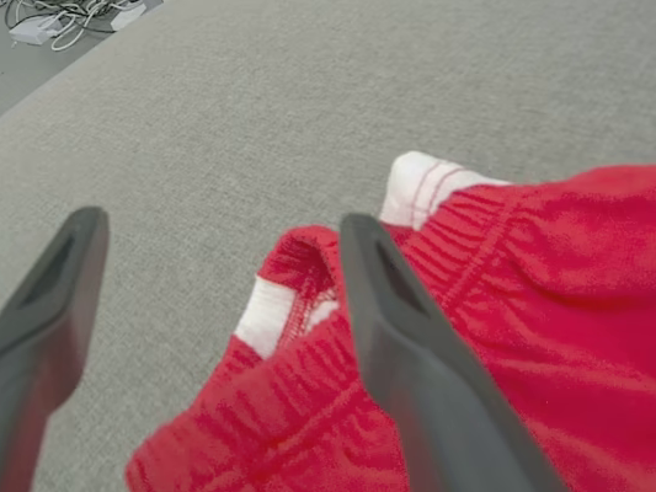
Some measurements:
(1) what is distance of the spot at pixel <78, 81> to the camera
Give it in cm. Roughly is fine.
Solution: I'd estimate 41 centimeters.
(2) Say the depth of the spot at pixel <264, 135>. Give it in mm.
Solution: It's about 294 millimeters away.
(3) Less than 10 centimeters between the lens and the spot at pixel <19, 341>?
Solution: Yes
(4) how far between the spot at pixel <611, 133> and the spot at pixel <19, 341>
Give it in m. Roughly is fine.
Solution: Around 0.23 meters.
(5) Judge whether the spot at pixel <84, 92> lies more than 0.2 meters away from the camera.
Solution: Yes
